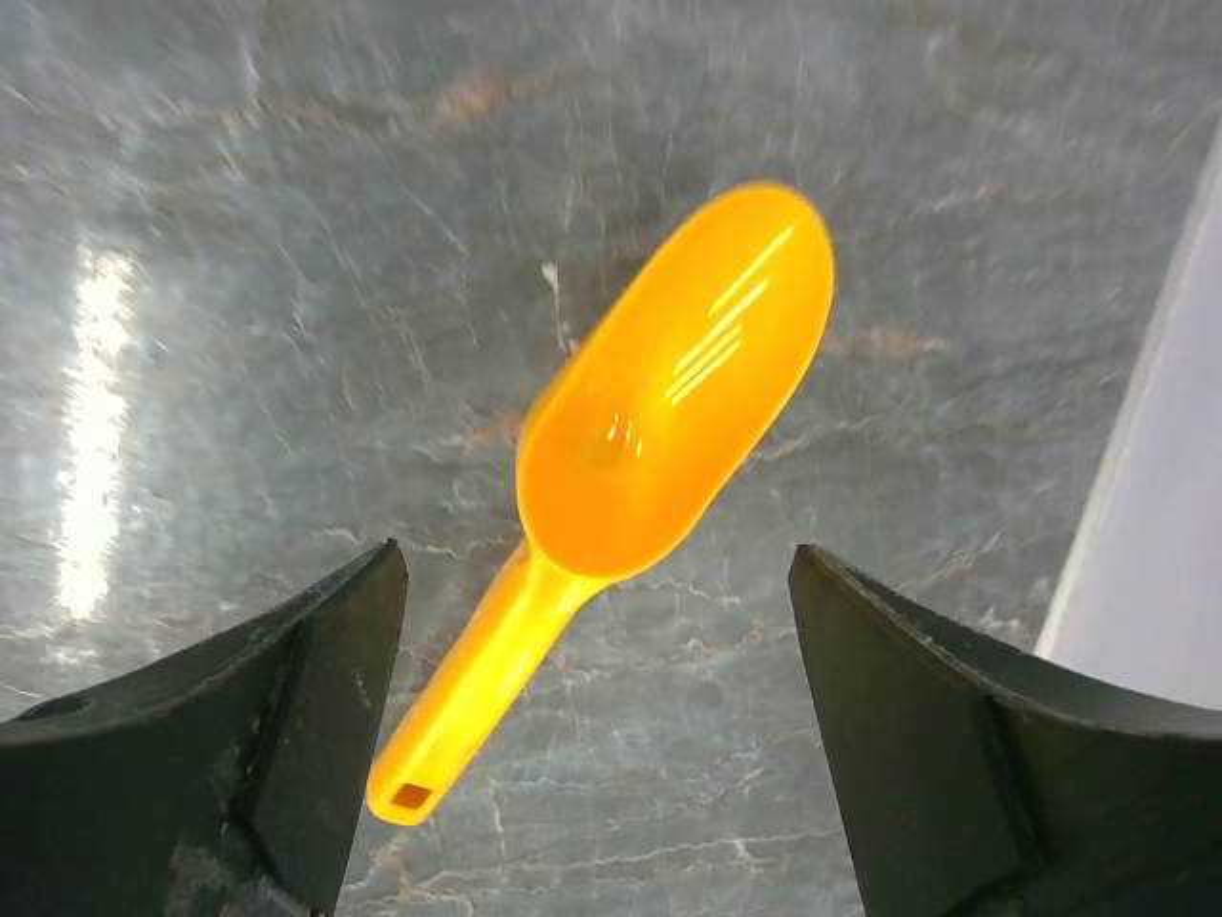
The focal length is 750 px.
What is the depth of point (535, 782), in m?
0.28
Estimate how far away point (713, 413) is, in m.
0.21
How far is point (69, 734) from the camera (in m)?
0.06
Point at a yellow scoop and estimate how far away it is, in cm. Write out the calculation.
Pixel: (634, 438)
Opposite edges: (517, 452), (660, 561)
Size in the image = √((660 − 517)² + (561 − 452)²) = 180 px
Physical size ≈ 5.3 cm
Distance from the camera = focal length × physical size ÷ size in the image = 750 × 5.3 ÷ 180 = 22.1 cm
